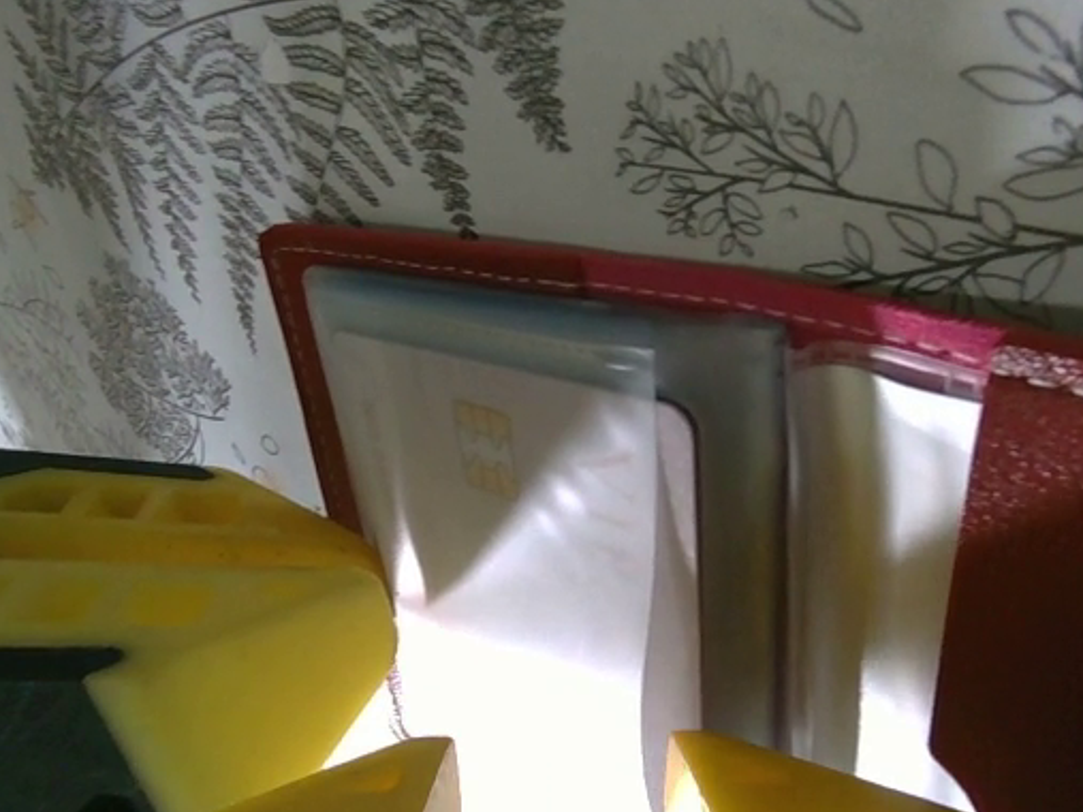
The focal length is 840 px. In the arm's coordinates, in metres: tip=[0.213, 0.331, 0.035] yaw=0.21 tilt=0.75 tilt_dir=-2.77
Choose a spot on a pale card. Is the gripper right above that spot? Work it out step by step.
Pale card: pixel (528, 607)
Spot straight below the gripper: (640, 700)
Gap right in the picture: about -0.017 m
Gap up in the picture: about 0.006 m
Picture right, in the arm's axes = (cos(yaw), sin(yaw)) = (cos(0.21), sin(0.21)) = (0.978, 0.208)
Picture up, in the arm's axes = (-sin(yaw), cos(yaw)) = (-0.208, 0.978)
Move = gap right * picture right + gap up * picture up = -0.017 * (0.978, 0.208) + 0.006 * (-0.208, 0.978) = (-0.018, 0.002) m
New position = tip + move = (0.213, 0.331) + (-0.018, 0.002) = (0.195, 0.333) m
Distance to move = sqrt((-0.018)^2 + 0.002^2) = 0.018 m
Lined up (within 0.02 m)? 0.018 < 0.02, so yes
